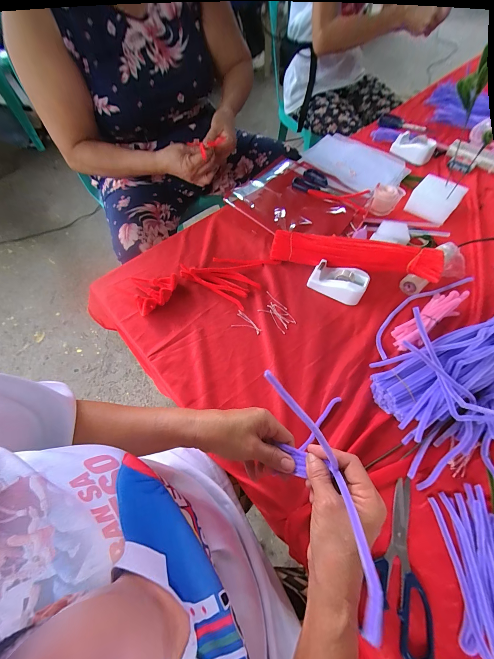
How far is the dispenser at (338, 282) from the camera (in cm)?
48.3
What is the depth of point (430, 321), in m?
0.436
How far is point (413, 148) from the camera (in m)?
0.668
